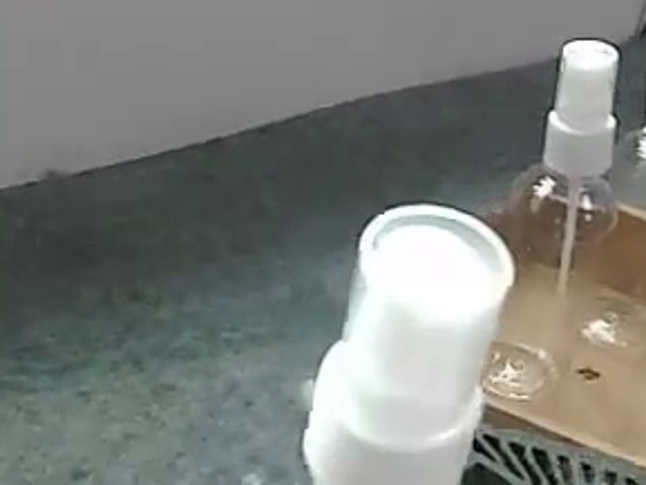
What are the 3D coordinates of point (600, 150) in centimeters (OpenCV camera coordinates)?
(9.3, -3.0, 34.8)

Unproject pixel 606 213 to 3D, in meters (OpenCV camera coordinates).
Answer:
(0.103, -0.010, 0.371)

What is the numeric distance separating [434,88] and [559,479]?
19.72 inches

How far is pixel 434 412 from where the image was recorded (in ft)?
0.396

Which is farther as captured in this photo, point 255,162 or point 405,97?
point 405,97

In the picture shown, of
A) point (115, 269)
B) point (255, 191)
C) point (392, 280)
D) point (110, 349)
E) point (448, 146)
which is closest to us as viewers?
point (392, 280)

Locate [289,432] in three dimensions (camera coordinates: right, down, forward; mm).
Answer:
(-13, 75, 392)

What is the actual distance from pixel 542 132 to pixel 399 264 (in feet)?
1.652

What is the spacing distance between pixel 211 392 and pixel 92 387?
4.8 centimetres

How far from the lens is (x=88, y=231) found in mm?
493

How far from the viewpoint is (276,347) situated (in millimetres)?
433

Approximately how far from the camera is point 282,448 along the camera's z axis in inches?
15.15

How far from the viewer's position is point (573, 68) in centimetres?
33.4

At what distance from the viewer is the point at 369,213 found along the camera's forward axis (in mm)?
523

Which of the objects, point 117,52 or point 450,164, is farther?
point 450,164

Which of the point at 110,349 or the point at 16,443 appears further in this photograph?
the point at 110,349

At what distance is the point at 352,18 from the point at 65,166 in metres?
0.179

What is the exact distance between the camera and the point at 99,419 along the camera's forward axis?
0.391 m

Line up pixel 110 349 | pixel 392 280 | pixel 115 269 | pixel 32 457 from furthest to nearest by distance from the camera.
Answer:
1. pixel 115 269
2. pixel 110 349
3. pixel 32 457
4. pixel 392 280

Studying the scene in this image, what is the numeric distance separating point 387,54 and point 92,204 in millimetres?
201

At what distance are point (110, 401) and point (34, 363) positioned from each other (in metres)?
0.040

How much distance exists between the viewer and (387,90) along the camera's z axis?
620 mm

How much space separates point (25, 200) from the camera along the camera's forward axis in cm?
51.0
